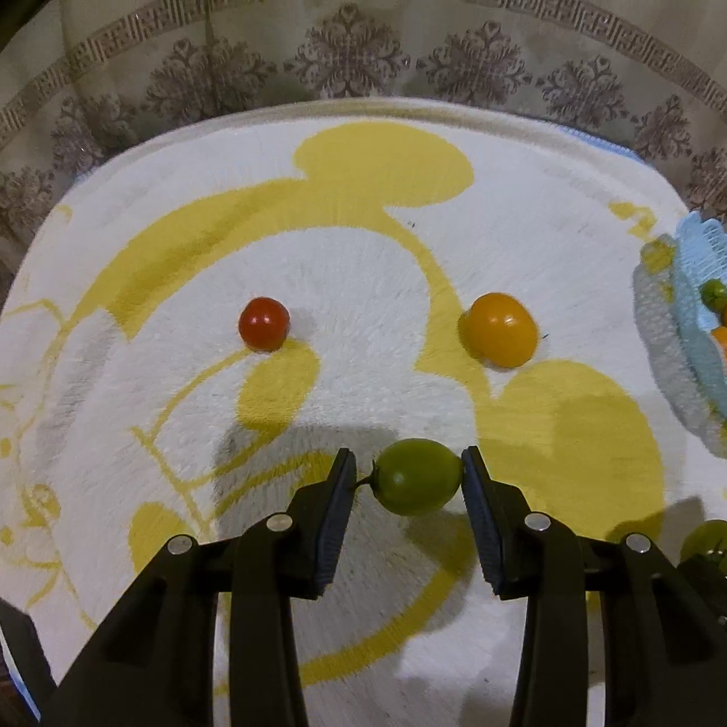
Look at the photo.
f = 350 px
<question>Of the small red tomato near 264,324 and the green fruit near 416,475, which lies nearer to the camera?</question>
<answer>The green fruit is nearer.</answer>
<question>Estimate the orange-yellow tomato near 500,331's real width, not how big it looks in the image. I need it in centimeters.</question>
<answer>4.2 cm wide.</answer>
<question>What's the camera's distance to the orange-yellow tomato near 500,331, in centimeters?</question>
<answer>Estimated at 17.3 cm.</answer>
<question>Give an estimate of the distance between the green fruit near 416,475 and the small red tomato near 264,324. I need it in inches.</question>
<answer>Just about 4.5 in.</answer>
